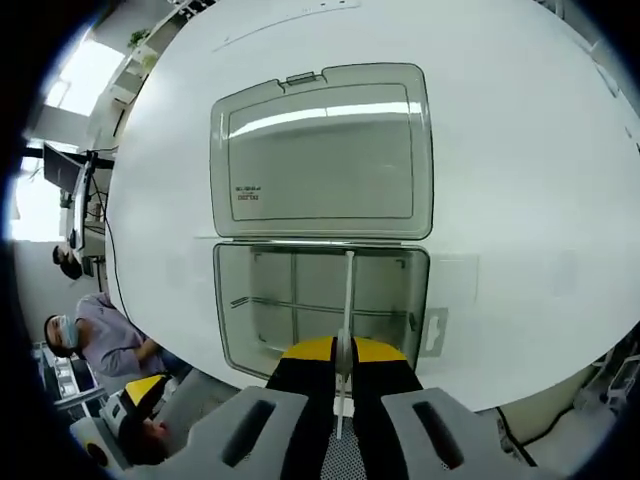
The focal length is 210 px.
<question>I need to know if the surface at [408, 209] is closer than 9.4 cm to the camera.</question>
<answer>No</answer>
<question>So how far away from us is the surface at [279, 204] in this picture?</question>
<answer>That's 14.9 cm.</answer>
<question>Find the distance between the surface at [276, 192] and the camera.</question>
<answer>It's about 14.8 cm away.</answer>
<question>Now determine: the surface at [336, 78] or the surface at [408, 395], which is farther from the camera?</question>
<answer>The surface at [336, 78] is the farther one.</answer>
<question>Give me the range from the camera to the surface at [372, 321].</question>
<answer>The surface at [372, 321] sits about 17.2 cm away.</answer>
